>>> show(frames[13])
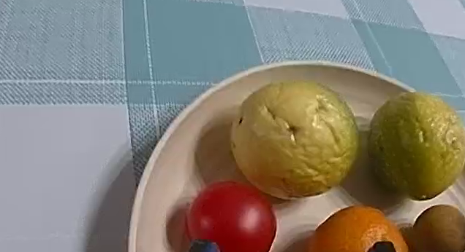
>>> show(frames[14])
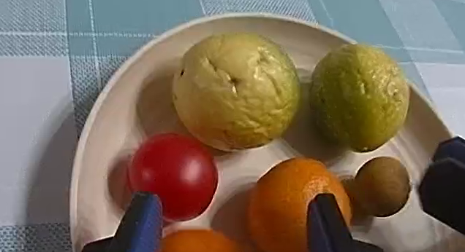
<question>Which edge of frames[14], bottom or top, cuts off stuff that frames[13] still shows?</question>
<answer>top</answer>
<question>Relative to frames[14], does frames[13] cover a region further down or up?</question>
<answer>up</answer>
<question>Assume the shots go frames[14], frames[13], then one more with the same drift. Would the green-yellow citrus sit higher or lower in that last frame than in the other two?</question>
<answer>lower</answer>
